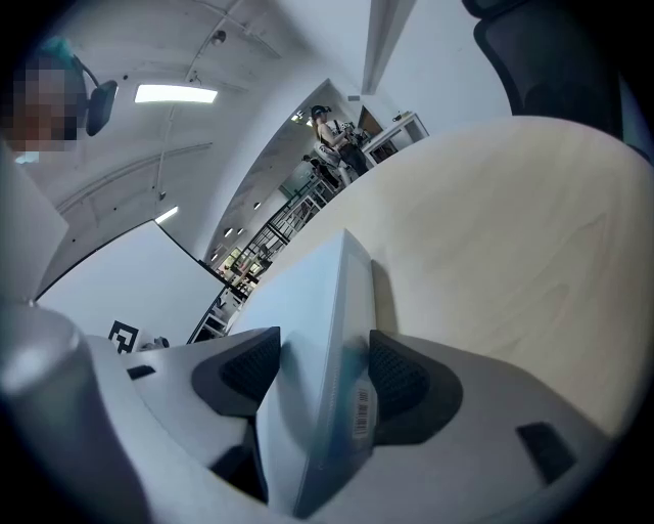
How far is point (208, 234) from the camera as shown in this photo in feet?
15.323

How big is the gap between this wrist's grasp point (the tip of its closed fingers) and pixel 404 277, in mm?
110

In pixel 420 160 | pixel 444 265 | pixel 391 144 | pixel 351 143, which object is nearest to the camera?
pixel 444 265

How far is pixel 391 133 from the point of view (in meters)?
1.434

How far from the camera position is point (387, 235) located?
223 mm

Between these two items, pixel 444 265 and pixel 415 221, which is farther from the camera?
pixel 415 221

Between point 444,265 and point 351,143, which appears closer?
point 444,265

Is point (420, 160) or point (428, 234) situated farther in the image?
point (420, 160)

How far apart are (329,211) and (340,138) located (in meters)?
1.715

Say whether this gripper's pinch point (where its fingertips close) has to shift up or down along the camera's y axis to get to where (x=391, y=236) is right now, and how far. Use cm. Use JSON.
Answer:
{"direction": "up", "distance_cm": 8.5}

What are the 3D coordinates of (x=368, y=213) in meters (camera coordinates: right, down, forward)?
(0.103, -0.100, 0.329)

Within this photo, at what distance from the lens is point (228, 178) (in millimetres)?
3304

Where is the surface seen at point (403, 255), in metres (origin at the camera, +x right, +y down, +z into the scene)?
(0.098, -0.004, 0.174)

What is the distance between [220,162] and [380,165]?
164.67 inches

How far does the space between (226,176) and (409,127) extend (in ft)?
13.061

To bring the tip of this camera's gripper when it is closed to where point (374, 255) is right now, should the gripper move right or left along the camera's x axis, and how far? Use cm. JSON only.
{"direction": "right", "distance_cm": 8.3}

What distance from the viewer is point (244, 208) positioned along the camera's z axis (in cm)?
501.2

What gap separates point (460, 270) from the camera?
10.8cm

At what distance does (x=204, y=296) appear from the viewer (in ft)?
3.253

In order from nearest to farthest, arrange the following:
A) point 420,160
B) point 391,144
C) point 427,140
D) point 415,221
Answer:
point 415,221 < point 420,160 < point 427,140 < point 391,144

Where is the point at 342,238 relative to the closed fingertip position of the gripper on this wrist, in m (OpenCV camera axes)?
(0.027, -0.071, 0.036)

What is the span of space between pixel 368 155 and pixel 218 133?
346.1 cm

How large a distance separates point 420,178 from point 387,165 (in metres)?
0.268

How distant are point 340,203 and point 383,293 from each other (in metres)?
0.475

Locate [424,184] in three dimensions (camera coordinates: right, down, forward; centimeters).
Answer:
(18.5, -13.3, 23.4)

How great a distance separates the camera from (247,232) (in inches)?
200.76

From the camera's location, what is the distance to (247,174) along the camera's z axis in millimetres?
3276
